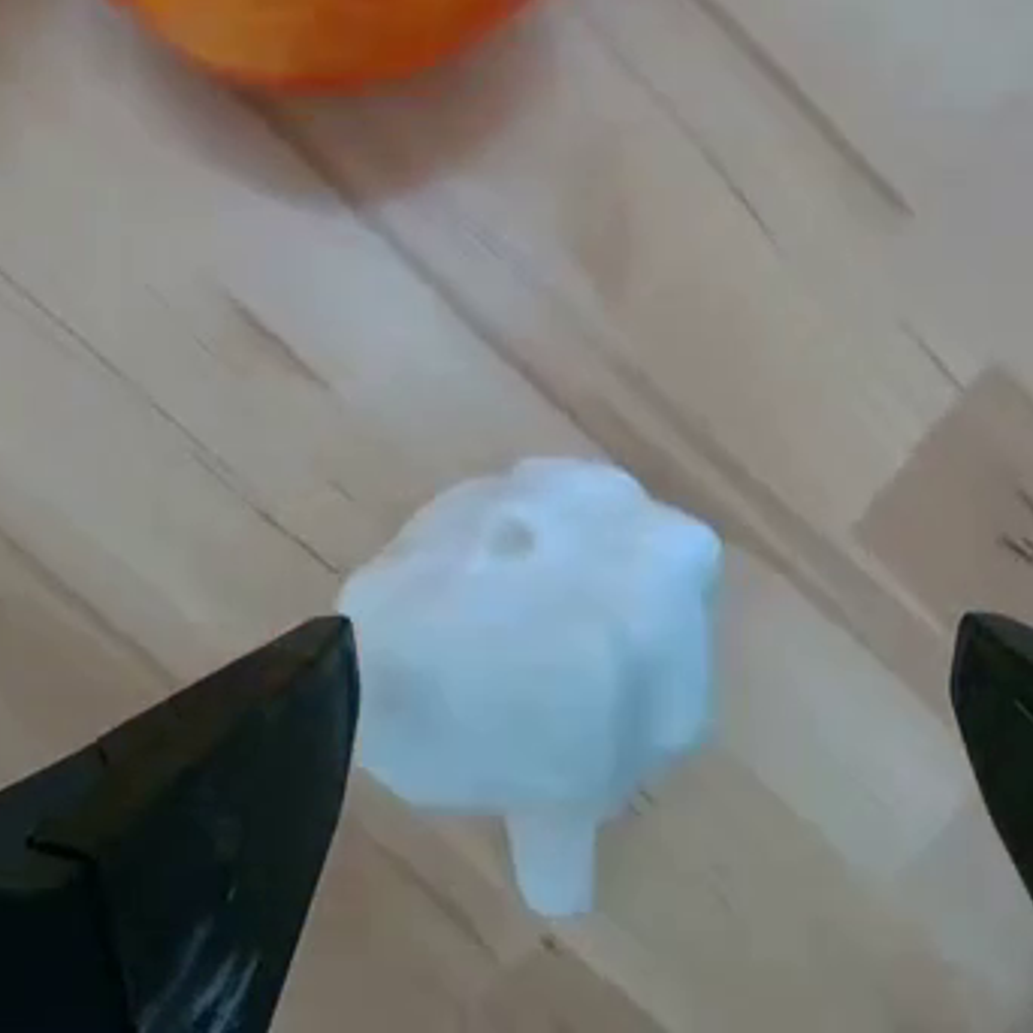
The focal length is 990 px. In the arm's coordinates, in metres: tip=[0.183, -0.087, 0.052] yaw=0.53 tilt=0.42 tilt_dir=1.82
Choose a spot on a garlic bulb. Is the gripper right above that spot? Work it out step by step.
Garlic bulb: pixel (533, 666)
Going straight down, the gripper lands at: (621, 640)
Error right in the picture ≈ -0.012 m
Error up in the picture ≈ -0.003 m
Picture right, in the arm's axes = (cos(yaw), sin(yaw)) = (cos(0.53), sin(0.53)) = (0.863, 0.506)
Picture up, in the arm's axes = (-sin(yaw), cos(yaw)) = (-0.506, 0.863)
Move = error right × picture right + error up × picture up = -0.012 × (0.863, 0.506) + (-0.003) × (-0.506, 0.863) = (-0.009, -0.009) m
New position = tip + move = (0.183, -0.087) + (-0.009, -0.009) = (0.174, -0.096) m
Distance to move = √((-0.009)² + (-0.009)²) = 0.013 m
Lined up (within 0.02 m)? 0.013 < 0.02, so yes
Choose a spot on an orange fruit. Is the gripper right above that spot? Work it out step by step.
Orange fruit: pixel (315, 1)
Going straight down, the gripper lands at: (621, 640)
Error right in the picture ≈ -0.042 m
Error up in the picture ≈ 0.081 m
Picture right, in the arm's axes = (cos(yaw), sin(yaw)) = (cos(0.53), sin(0.53)) = (0.863, 0.506)
Picture up, in the arm's axes = (-sin(yaw), cos(yaw)) = (-0.506, 0.863)
Move = error right × picture right + error up × picture up = -0.042 × (0.863, 0.506) + 0.081 × (-0.506, 0.863) = (-0.077, 0.049) m
New position = tip + move = (0.183, -0.087) + (-0.077, 0.049) = (0.106, -0.038) m
Distance to move = √((-0.077)² + 0.049²) = 0.091 m
Lined up (within 0.02 m)? 0.091 ≥ 0.02, so no
